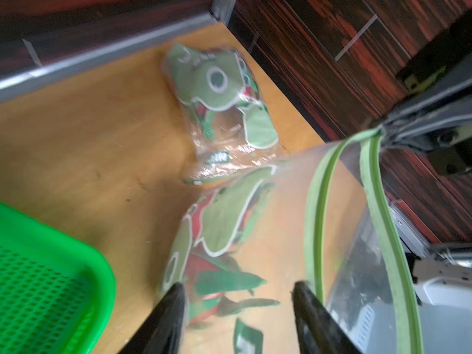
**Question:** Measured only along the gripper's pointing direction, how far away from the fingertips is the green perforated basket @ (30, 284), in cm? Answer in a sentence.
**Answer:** For the fingertips to be even with the green perforated basket @ (30, 284), the arm must advance 12.1 centimeters.

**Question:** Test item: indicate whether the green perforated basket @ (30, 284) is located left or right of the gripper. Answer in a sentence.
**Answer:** To bring the tool in line with the green perforated basket @ (30, 284), nudge it left.

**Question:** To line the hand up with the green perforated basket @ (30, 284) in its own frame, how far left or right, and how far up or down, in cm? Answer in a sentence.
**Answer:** The sideways and vertical offset from the gripper's axis to the green perforated basket @ (30, 284) is 28.4 centimeters to the left and 15.8 centimeters down.

